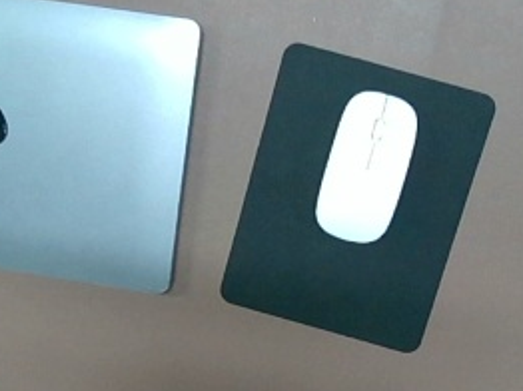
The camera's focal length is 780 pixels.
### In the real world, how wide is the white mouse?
0.057 meters

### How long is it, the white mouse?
0.114 meters

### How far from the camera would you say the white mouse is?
0.582 meters

